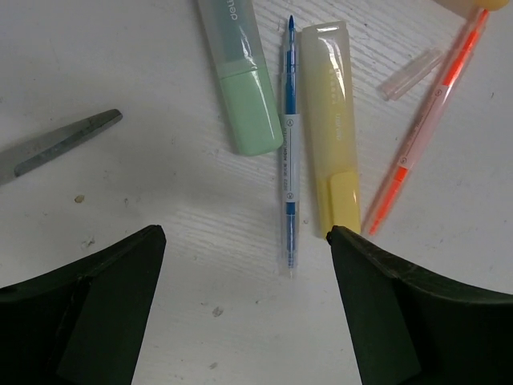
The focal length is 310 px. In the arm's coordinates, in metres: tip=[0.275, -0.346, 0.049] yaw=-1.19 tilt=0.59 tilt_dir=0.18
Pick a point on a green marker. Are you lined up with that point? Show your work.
Green marker: at (228, 19)
Where the gripper would land: (240, 206)
Gap right in the picture ≈ -0.005 m
Gap up in the picture ≈ 0.095 m
Picture right, in the arm's axes = (cos(yaw), sin(yaw)) = (cos(-1.19), sin(-1.19)) = (0.372, -0.928)
Picture up, in the arm's axes = (-sin(yaw), cos(yaw)) = (0.928, 0.372)
Move = gap right · picture right + gap up · picture up = -0.005 · (0.372, -0.928) + 0.095 · (0.928, 0.372) = (0.086, 0.040) m
New position = tip + move = (0.275, -0.346) + (0.086, 0.040) = (0.361, -0.306) m
Distance to move = √(0.086² + 0.040²) = 0.095 m
Lined up (within 0.02 m)? 0.095 ≥ 0.02, so no
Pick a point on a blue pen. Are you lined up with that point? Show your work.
Blue pen: at (291, 124)
Where the gripper would land: (240, 206)
Gap right in the picture ≈ 0.027 m
Gap up in the picture ≈ 0.047 m
Picture right, in the arm's axes = (cos(yaw), sin(yaw)) = (cos(-1.19), sin(-1.19)) = (0.372, -0.928)
Picture up, in the arm's axes = (-sin(yaw), cos(yaw)) = (0.928, 0.372)
Move = gap right · picture right + gap up · picture up = 0.027 · (0.372, -0.928) + 0.047 · (0.928, 0.372) = (0.054, -0.008) m
New position = tip + move = (0.275, -0.346) + (0.054, -0.008) = (0.329, -0.354) m
Distance to move = √(0.054² + (-0.008)²) = 0.055 m
Lined up (within 0.02 m)? 0.055 ≥ 0.02, so no
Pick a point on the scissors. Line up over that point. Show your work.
Scissors: at (26, 156)
Where the gripper would land: (240, 206)
Gap right in the picture ≈ -0.108 m
Gap up in the picture ≈ 0.034 m
Picture right, in the arm's axes = (cos(yaw), sin(yaw)) = (cos(-1.19), sin(-1.19)) = (0.372, -0.928)
Picture up, in the arm's axes = (-sin(yaw), cos(yaw)) = (0.928, 0.372)
Move = gap right · picture right + gap up · picture up = -0.108 · (0.372, -0.928) + 0.034 · (0.928, 0.372) = (-0.009, 0.113) m
New position = tip + move = (0.275, -0.346) + (-0.009, 0.113) = (0.266, -0.233) m
Distance to move = √((-0.009)² + 0.113²) = 0.113 m
Lined up already (within 0.02 m)? 0.113 ≥ 0.02, so no
